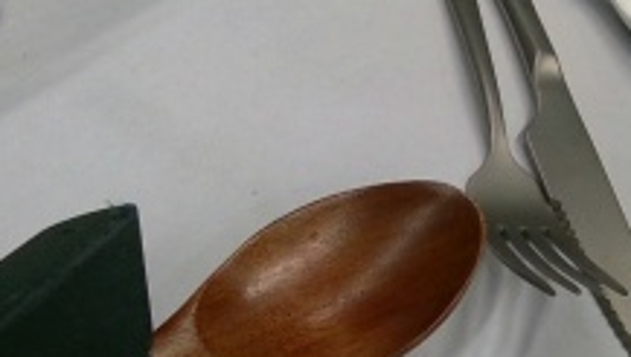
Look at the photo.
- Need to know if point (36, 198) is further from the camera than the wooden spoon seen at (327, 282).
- Yes
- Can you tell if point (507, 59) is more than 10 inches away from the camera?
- No
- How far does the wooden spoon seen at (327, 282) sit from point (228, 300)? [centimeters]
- 2.1 centimeters
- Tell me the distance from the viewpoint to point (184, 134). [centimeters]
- 17.8 centimeters
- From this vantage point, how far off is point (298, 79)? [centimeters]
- 19.6 centimeters
